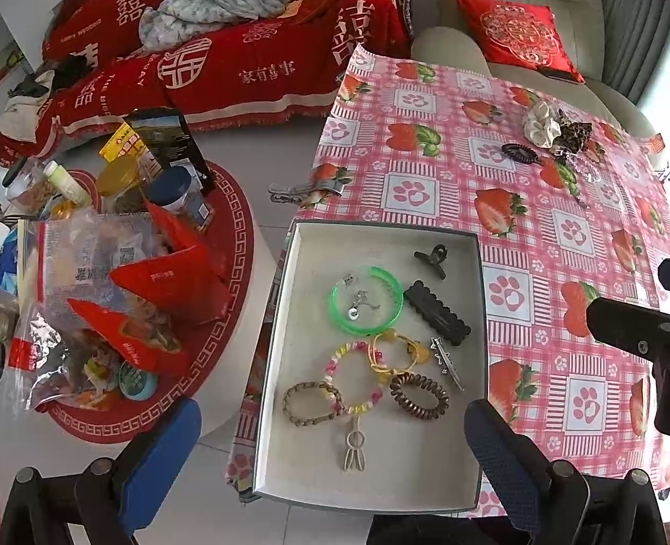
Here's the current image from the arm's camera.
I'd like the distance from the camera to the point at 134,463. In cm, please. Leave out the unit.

6

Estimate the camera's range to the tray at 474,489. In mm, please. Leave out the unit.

222

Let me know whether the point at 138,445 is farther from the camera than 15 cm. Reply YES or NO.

NO

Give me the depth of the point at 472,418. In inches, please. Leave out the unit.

4

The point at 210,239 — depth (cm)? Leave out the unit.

64

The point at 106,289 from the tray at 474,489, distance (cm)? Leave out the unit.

65

